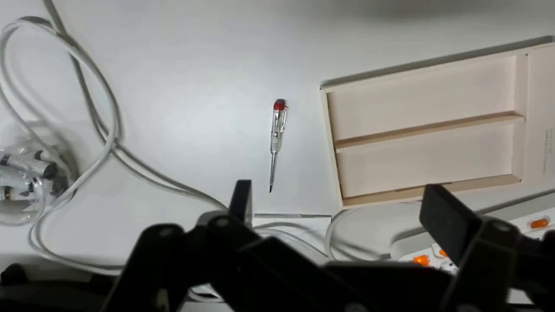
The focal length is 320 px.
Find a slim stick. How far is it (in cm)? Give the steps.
Pixel: (276, 134)
Endpoints: (272, 191), (281, 98)
Span in the image = sqrt((281 - 272)^2 + (191 - 98)^2) = 93 px
Real span: about 14.5 cm
Distance = focal length * real span / span in the image = 320 * 14.5 / 93 = 49.9 cm
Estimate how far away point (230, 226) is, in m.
0.113
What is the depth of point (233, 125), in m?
0.461
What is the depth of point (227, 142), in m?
0.470
